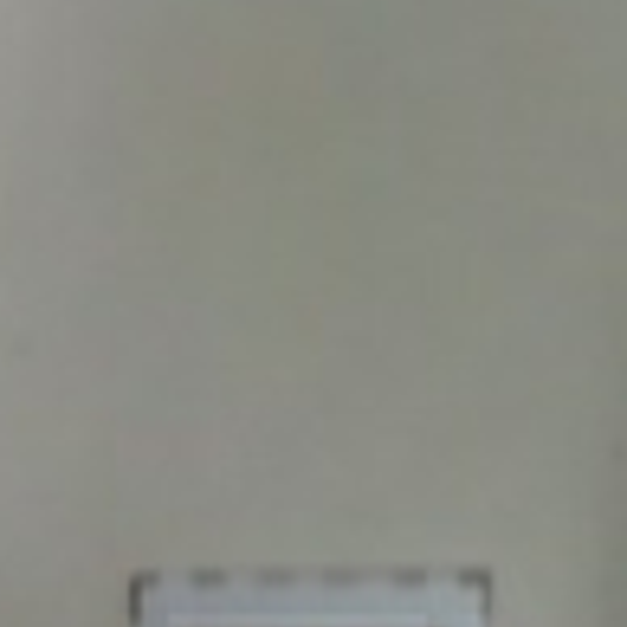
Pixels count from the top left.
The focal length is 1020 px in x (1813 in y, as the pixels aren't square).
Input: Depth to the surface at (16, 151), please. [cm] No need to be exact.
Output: ~7 cm
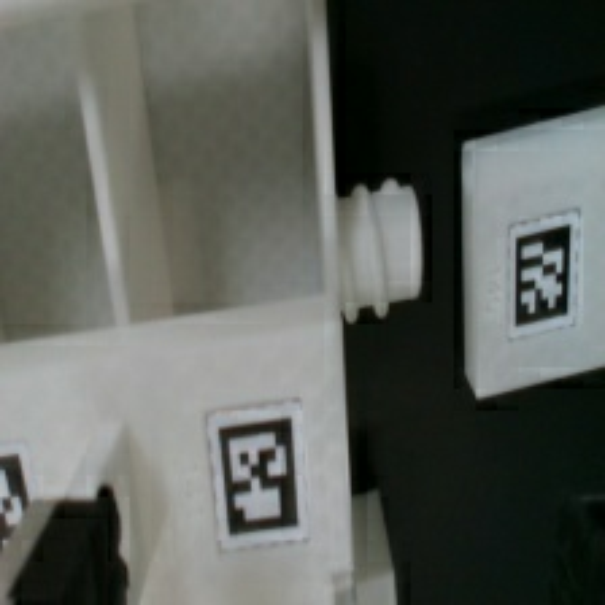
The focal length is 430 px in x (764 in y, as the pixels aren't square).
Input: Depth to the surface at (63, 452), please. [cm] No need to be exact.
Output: ~11 cm
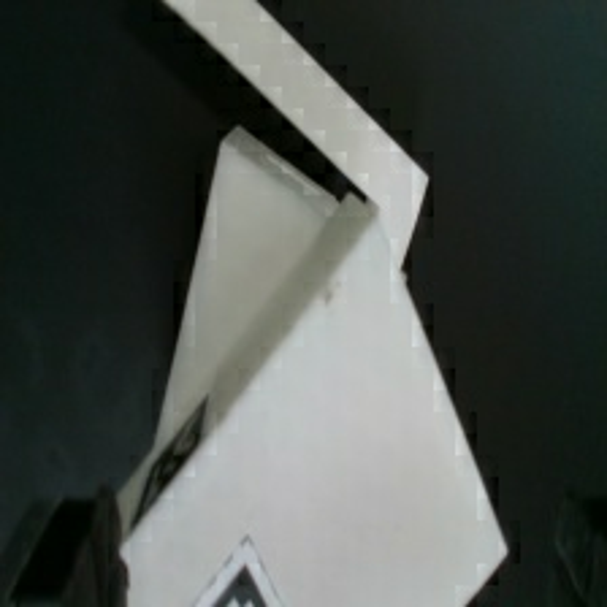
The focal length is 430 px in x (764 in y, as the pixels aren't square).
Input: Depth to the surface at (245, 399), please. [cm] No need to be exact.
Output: ~9 cm
